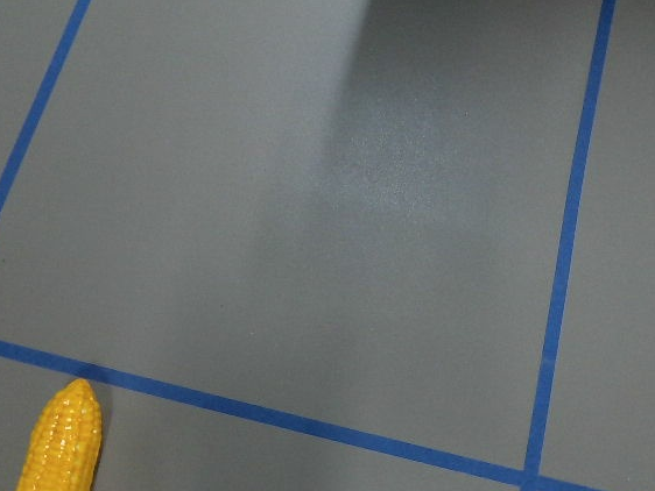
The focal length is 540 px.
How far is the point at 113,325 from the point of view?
0.368 metres

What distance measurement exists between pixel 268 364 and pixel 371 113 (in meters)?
0.199

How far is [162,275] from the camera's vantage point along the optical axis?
1.233 ft

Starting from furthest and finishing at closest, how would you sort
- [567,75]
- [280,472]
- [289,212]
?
[567,75] → [289,212] → [280,472]

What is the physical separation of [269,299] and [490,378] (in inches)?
6.27

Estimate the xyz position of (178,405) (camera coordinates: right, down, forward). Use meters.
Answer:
(-0.098, 0.106, 0.355)

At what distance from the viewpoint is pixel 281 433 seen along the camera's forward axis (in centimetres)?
35.1

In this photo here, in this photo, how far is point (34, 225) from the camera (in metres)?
0.384

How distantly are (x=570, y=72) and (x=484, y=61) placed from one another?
6.7 centimetres

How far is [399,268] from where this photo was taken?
377 millimetres

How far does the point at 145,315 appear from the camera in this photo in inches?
14.54

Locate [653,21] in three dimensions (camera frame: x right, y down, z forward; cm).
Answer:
(26.0, -17.9, 42.5)

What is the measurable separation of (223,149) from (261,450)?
0.213 m

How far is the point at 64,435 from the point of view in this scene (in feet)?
1.042

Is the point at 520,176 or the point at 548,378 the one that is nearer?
the point at 548,378

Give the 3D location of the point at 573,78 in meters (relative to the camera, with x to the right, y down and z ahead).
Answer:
(0.190, -0.129, 0.413)

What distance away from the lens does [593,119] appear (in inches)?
15.94

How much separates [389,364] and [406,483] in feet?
0.250

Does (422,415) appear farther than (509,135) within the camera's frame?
No

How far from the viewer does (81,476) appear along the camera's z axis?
318mm

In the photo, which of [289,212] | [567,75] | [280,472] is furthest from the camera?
[567,75]

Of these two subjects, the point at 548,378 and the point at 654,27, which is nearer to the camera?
the point at 548,378

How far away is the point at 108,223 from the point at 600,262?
0.350 meters
